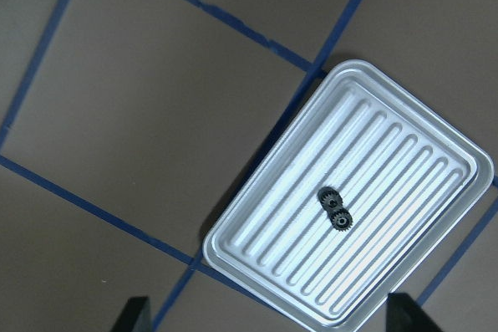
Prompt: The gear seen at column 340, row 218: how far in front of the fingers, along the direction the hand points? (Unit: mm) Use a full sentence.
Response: Along where the gripper points, the separation between its tips and the gear seen at column 340, row 218 is 234 millimeters.

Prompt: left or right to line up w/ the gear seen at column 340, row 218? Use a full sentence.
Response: Compared with the jaws, the gear seen at column 340, row 218 is off to the right.

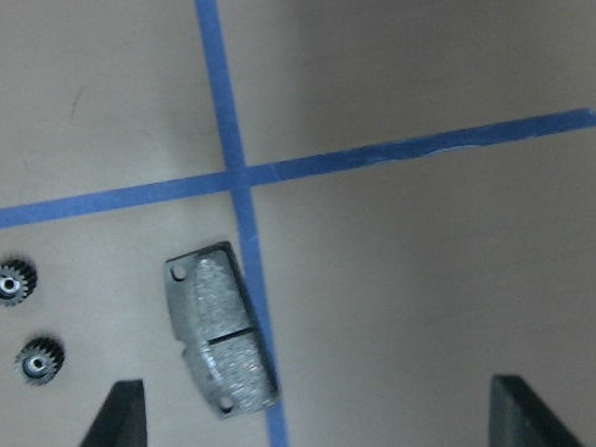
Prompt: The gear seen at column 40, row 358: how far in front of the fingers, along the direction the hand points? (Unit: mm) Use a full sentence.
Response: Along where the gripper points, the separation between its tips and the gear seen at column 40, row 358 is 117 millimeters.

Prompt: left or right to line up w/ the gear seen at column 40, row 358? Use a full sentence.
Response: Compared with the jaws, the gear seen at column 40, row 358 is off to the left.

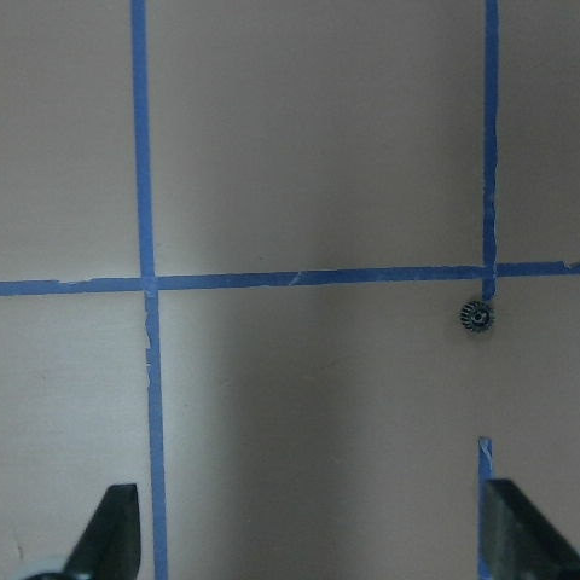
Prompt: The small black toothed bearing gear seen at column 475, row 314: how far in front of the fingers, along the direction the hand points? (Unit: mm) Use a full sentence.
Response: Along where the gripper points, the separation between its tips and the small black toothed bearing gear seen at column 475, row 314 is 247 millimeters.

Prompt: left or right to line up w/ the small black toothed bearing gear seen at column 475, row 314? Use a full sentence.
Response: Compared with the jaws, the small black toothed bearing gear seen at column 475, row 314 is off to the right.

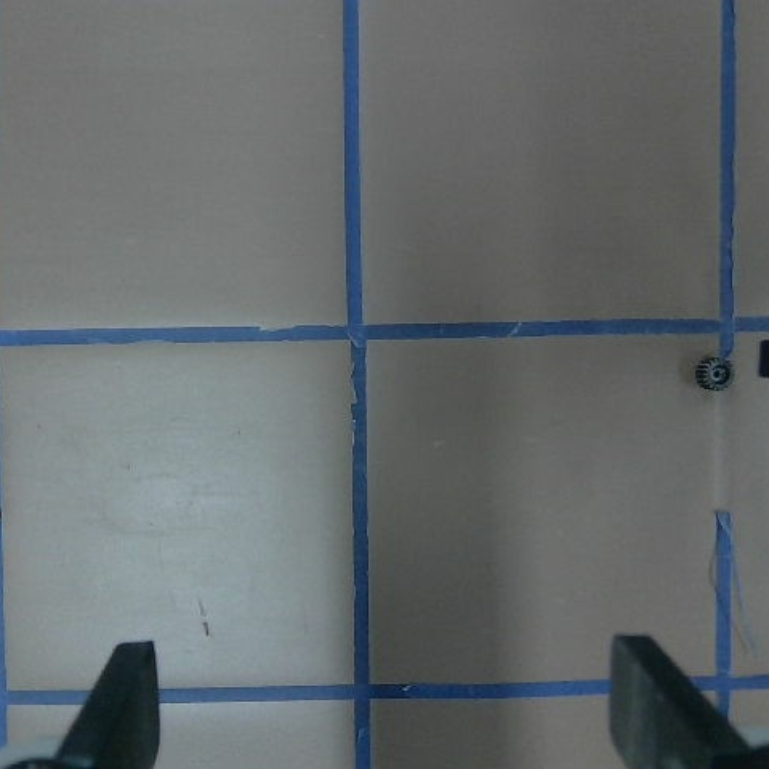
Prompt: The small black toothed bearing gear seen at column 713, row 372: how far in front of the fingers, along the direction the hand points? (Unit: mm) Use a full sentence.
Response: Along where the gripper points, the separation between its tips and the small black toothed bearing gear seen at column 713, row 372 is 326 millimeters.

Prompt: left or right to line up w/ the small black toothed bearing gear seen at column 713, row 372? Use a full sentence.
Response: Compared with the jaws, the small black toothed bearing gear seen at column 713, row 372 is off to the right.

